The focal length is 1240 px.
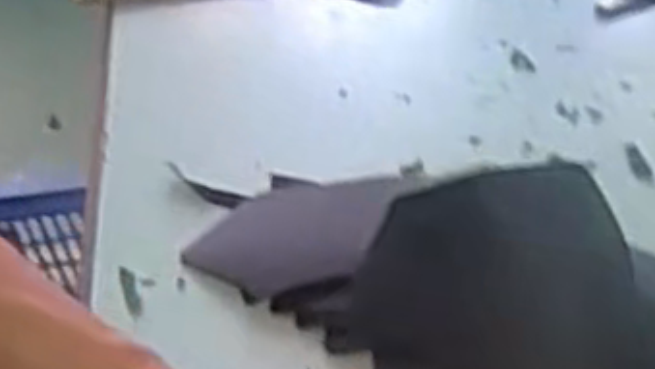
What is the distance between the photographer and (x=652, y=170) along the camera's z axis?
0.68 m

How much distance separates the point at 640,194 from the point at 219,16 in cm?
29.1

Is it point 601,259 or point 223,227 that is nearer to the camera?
point 601,259

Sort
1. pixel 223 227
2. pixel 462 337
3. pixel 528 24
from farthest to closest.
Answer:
pixel 528 24
pixel 223 227
pixel 462 337

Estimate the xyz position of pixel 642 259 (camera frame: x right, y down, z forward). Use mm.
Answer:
(159, 38, 631)

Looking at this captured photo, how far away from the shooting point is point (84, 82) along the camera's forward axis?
1.91 m

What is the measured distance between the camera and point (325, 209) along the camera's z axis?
0.66 meters

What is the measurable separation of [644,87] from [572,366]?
0.21 metres

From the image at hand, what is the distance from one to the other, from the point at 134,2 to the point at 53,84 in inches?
45.68

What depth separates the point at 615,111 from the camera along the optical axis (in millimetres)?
709

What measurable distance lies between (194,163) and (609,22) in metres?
0.27

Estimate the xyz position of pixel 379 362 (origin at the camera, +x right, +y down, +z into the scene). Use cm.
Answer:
(2.5, 8.6, 60.2)

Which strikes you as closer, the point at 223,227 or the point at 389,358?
the point at 389,358

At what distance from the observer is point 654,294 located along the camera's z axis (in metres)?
0.60

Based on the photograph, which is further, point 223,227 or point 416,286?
point 223,227

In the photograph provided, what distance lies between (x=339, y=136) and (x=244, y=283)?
11.4 centimetres

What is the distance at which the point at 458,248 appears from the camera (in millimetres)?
607

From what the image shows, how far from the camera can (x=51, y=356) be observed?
429 mm

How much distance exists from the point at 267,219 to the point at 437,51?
0.537 ft

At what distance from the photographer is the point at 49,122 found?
186.3 cm

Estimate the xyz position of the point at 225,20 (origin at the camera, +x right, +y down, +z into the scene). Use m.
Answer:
(-0.065, -0.104, 0.791)

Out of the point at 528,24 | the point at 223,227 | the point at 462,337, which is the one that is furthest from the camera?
the point at 528,24

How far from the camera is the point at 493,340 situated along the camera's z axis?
59.3 cm
